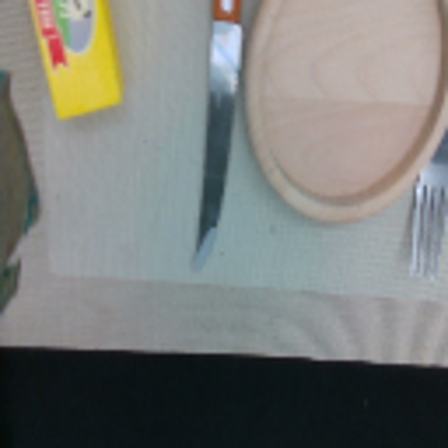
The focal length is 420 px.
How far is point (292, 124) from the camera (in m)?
0.26
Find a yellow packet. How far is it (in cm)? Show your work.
Location: (78, 43)
Endpoints: (43, 61), (115, 44)
Size in pixels = sqrt((115 - 43)^2 + (61 - 44)^2) = 74 px
Actual size: about 4.0 cm
Distance from the camera = focal length * actual size / size in pixels = 420 * 4.0 / 74 = 22.7 cm
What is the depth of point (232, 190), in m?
0.27
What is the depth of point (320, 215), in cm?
26.4
